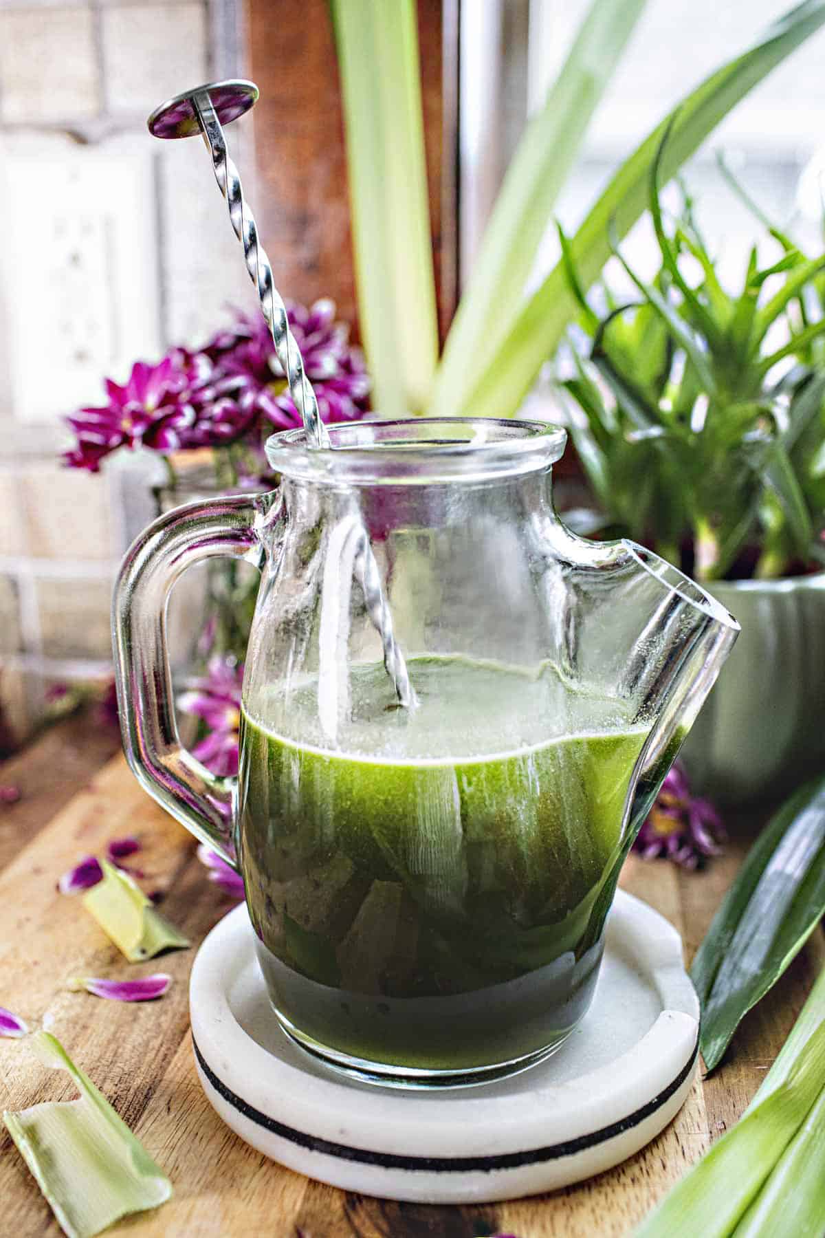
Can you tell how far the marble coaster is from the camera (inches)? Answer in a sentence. The scene depth at the marble coaster is 15.9 inches.
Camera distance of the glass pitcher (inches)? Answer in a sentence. The distance between the lens and the glass pitcher is 16.0 inches.
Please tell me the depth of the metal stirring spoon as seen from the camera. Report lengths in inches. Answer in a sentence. The distance between the lens and the metal stirring spoon is 16.4 inches.
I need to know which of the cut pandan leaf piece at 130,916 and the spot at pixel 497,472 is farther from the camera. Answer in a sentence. Of the two, the cut pandan leaf piece at 130,916 and the spot at pixel 497,472, the farther is the cut pandan leaf piece at 130,916.
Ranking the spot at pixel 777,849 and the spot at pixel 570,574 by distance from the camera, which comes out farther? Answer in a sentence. Given the spot at pixel 777,849 and the spot at pixel 570,574, the farther one from the lens is the spot at pixel 777,849.
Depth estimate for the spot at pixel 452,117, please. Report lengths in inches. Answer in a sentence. The distance from the camera to the spot at pixel 452,117 is 27.9 inches.
